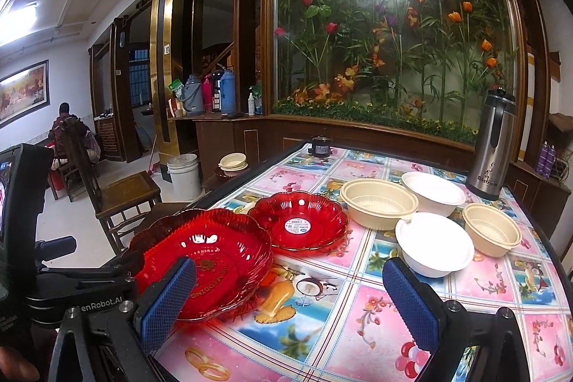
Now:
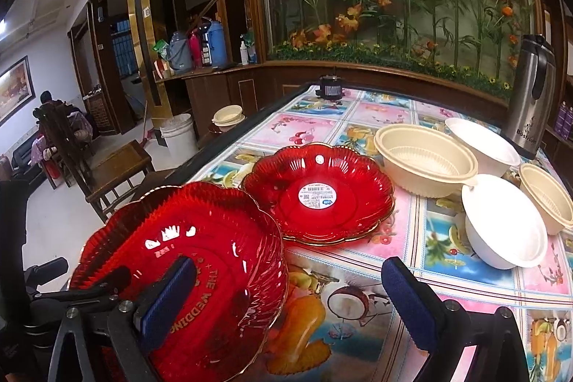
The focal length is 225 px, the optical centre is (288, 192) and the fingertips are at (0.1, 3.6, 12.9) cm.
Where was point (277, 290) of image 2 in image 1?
[266, 276]
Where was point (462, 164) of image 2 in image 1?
[408, 206]
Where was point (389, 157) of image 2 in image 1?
[348, 203]
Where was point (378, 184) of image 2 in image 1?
[338, 219]
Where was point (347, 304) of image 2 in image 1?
[308, 287]
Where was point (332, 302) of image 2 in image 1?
[299, 285]
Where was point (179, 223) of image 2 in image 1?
[204, 233]
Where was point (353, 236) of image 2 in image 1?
[318, 251]
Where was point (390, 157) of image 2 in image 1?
[349, 203]
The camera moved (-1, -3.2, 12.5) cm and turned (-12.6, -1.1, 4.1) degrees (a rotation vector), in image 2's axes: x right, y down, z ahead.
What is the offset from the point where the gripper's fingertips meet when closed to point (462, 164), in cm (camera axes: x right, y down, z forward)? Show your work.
Match in image 1: (408, 206)
Lens distortion: too large to triangulate
Estimated depth ≈ 23.5 cm
Right of the camera ≈ 23.5 cm
Down from the camera ≈ -3.8 cm
From the fingertips = (right, down, depth) − fingertips = (23.5, -3.8, 23.5) − (0.1, 3.6, 12.9) = (23.4, -7.4, 10.6) cm
Between the fingers? no
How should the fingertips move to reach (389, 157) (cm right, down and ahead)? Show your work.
Match in image 1: (348, 203)
Lens distortion: too large to triangulate
Estimated depth ≈ 22.7 cm
Right of the camera ≈ 11.1 cm
Down from the camera ≈ -3.8 cm
From the fingertips = (right, down, depth) − fingertips = (11.1, -3.8, 22.7) − (0.1, 3.6, 12.9) = (11.0, -7.4, 9.8) cm
Between the fingers? no
